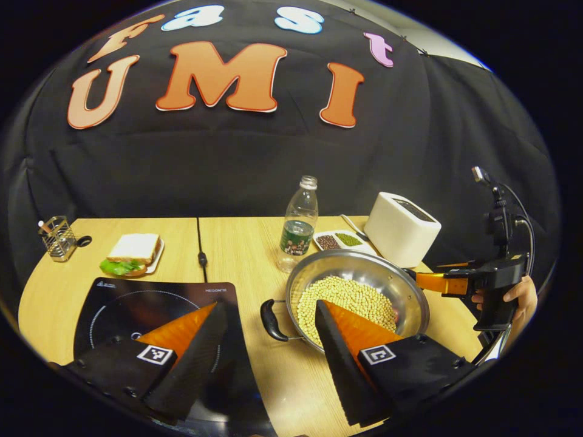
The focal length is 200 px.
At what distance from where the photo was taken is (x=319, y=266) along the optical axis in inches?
14.46

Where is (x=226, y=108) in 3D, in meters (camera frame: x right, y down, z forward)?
(-0.176, -0.364, 0.445)

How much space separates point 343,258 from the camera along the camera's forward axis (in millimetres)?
385

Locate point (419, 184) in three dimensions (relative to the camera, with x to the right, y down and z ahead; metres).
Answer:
(0.723, -0.213, 0.882)

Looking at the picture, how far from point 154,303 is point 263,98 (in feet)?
2.049

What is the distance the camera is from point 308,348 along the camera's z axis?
0.839ft

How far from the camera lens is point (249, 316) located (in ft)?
0.978

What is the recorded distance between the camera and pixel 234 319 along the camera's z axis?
242mm

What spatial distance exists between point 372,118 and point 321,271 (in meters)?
0.655

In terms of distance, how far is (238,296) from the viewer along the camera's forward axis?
1.103 ft

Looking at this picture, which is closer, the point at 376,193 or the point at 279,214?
the point at 279,214

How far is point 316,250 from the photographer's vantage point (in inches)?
19.78

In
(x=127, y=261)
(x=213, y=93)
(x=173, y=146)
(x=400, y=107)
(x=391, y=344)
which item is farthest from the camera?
(x=400, y=107)

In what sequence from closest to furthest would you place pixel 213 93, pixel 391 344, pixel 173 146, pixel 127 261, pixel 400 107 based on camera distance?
pixel 391 344
pixel 127 261
pixel 213 93
pixel 173 146
pixel 400 107

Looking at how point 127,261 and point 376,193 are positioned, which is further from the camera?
point 376,193

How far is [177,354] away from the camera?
2.40 inches

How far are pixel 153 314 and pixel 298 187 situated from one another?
1.980ft

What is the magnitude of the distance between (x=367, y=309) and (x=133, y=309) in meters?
0.418

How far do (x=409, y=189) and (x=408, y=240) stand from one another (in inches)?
23.63

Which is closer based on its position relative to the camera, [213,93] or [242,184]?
[213,93]

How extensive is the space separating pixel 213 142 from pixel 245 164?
126 millimetres

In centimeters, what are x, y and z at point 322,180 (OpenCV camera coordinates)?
(11.5, -15.7, 68.9)

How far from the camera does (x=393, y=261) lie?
47.5cm
